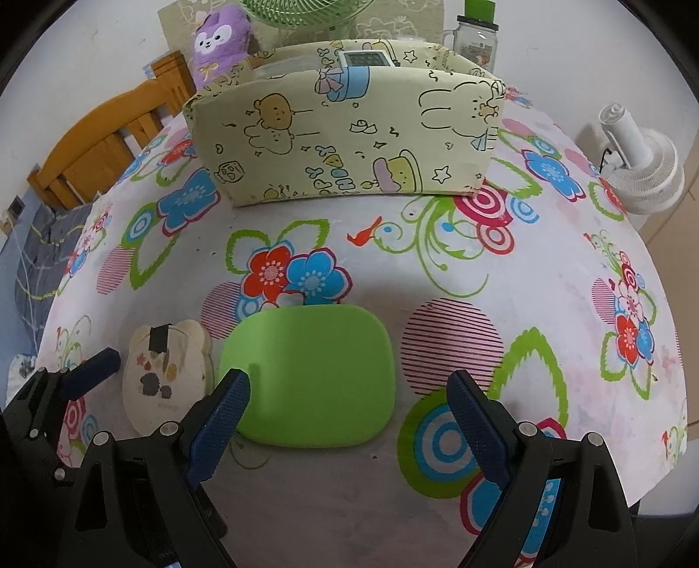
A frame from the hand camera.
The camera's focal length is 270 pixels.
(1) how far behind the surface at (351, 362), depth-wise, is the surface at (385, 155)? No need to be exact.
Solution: 2cm.
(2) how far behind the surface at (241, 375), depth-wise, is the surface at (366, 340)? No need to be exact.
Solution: 3cm.
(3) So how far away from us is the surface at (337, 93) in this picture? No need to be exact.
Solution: 11cm.
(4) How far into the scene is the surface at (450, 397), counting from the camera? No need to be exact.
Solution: 11cm.
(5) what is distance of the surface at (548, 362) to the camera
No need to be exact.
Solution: 12cm.
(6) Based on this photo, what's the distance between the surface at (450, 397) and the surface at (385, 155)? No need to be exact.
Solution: 14cm.
